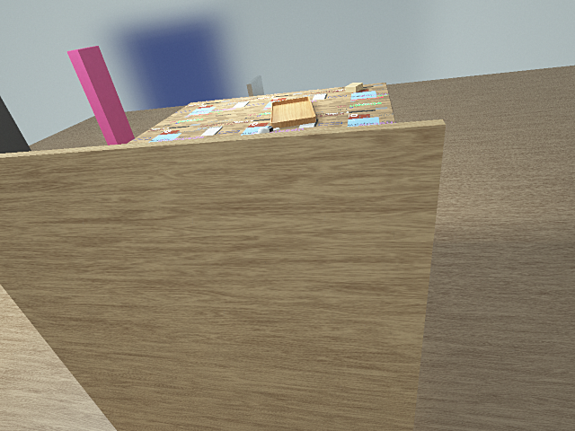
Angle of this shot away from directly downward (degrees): 58°
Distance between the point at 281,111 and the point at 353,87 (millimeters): 303 mm
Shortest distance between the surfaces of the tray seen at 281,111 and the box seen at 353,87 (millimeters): 152 mm
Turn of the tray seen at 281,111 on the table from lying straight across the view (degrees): 89°
